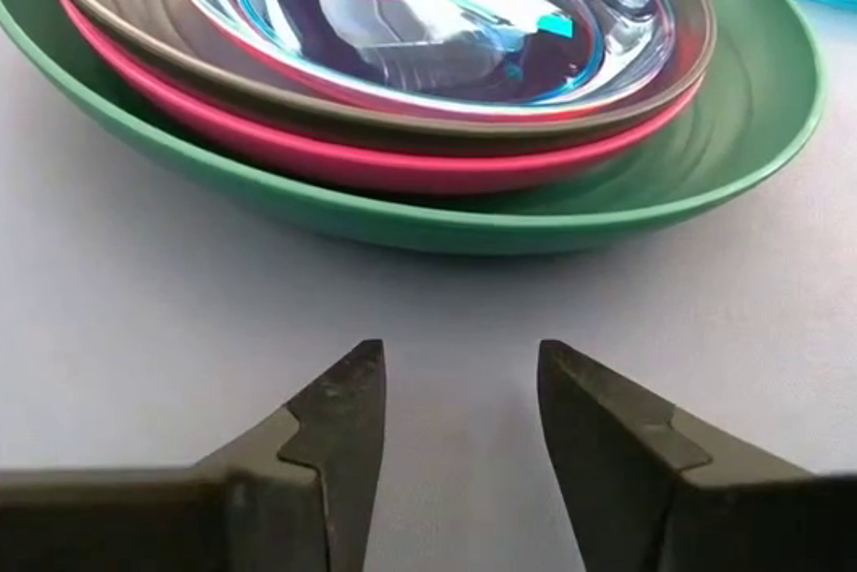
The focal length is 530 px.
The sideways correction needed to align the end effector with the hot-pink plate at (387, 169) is 0.017 m left.
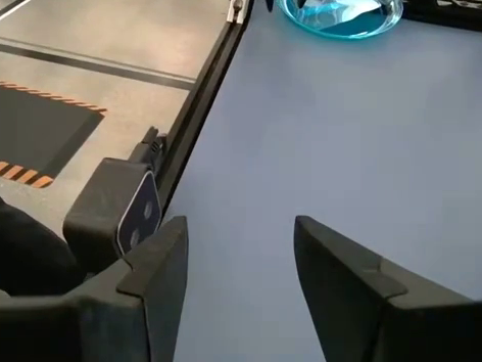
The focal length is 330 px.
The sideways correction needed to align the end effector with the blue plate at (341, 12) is 0.141 m right.
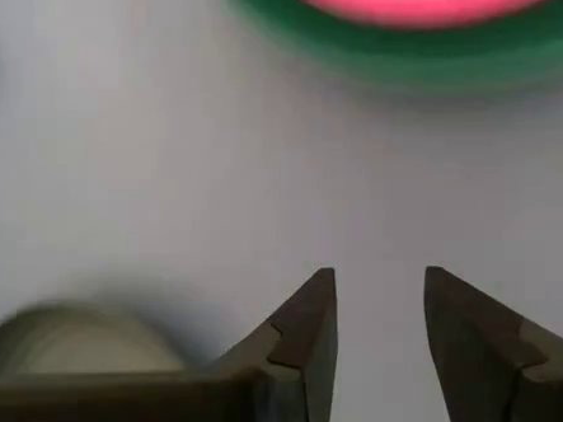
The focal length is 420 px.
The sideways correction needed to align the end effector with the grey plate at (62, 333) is 0.158 m left.
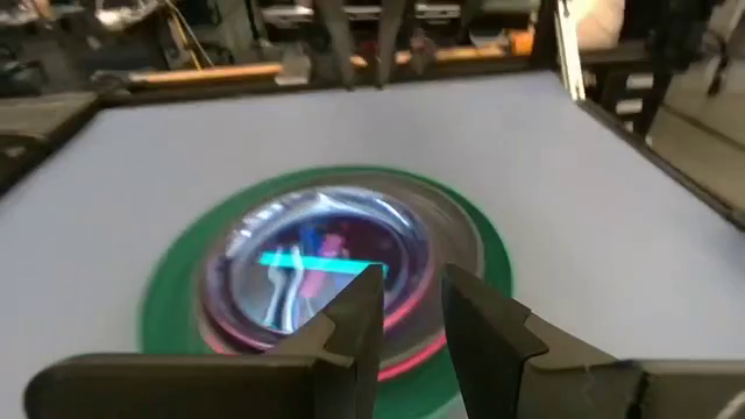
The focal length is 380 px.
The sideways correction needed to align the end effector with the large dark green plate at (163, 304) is 0.153 m left.
